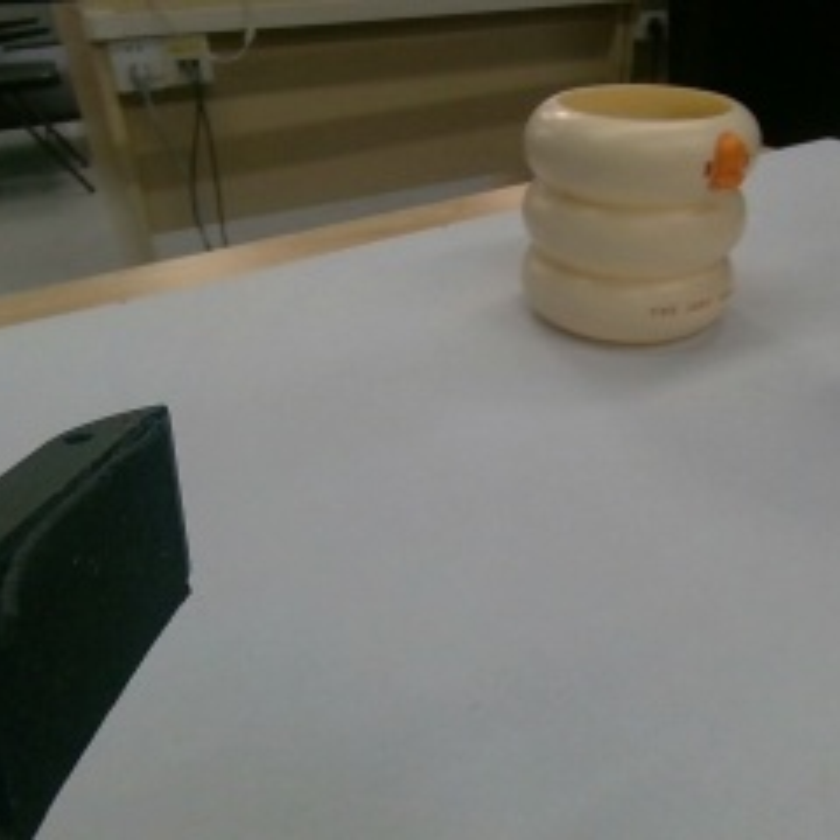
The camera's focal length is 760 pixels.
Query: Does the cream ribbed cup at [638, 211] measure less than 4 centimetres from side to side? Write 1 for yes and 0 for no.
Result: 0
